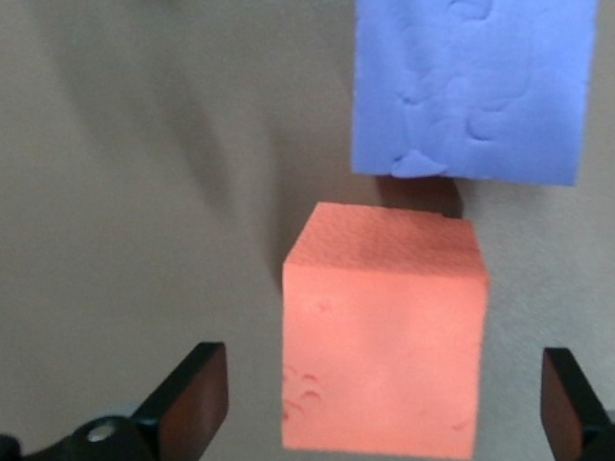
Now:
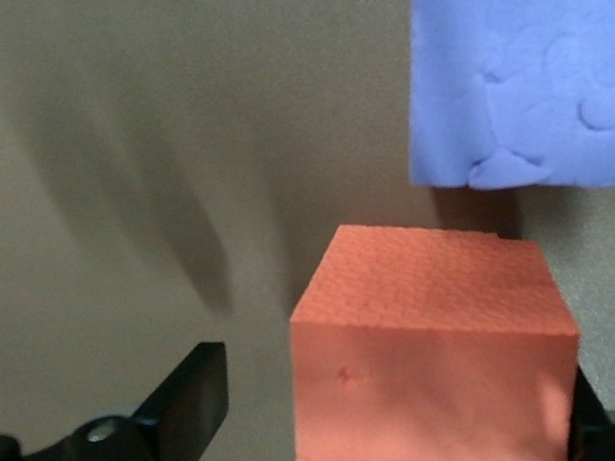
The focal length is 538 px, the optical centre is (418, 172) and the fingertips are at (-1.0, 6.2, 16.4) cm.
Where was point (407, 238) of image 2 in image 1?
[370, 213]
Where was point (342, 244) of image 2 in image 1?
[320, 216]
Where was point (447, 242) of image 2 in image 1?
[401, 218]
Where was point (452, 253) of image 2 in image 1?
[405, 225]
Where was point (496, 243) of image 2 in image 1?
[440, 220]
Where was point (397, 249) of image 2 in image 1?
[362, 221]
